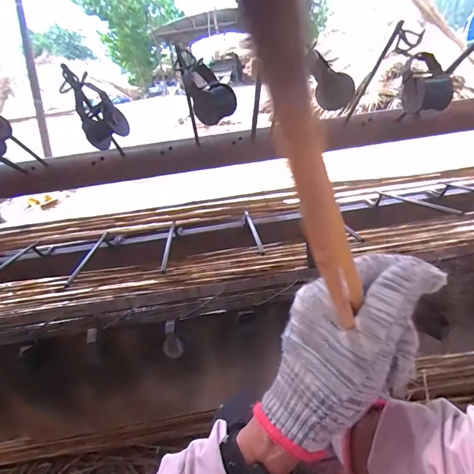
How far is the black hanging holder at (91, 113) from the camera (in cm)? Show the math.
Opposite edges: (64, 80), (124, 154)
Actual size ≈ 12.9 cm
Size in pixels = √((124 − 64)² + (154 − 80)²) = 95 px
Focal length ≈ 340 px
Depth = focal length × actual size ÷ size in pixels = 340 × 12.9 ÷ 95 = 46.2 cm
